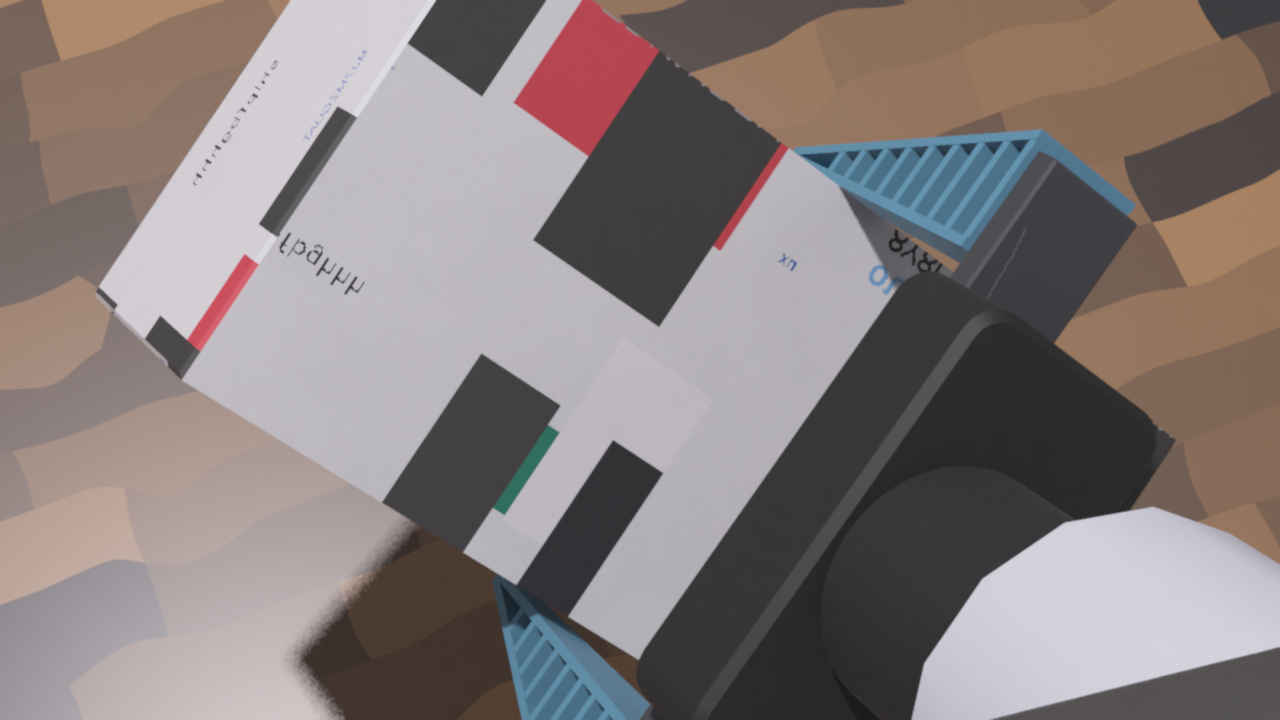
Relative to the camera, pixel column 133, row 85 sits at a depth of 694 mm.
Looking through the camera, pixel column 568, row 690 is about 484 mm away.
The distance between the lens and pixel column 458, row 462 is 486 mm.
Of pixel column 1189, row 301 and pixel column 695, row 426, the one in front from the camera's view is pixel column 695, row 426.
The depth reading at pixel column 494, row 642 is 643 mm.
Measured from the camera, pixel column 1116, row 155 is 685 mm away.
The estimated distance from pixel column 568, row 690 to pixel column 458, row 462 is 43 mm.
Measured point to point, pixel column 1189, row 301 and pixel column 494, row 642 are 180 mm apart.
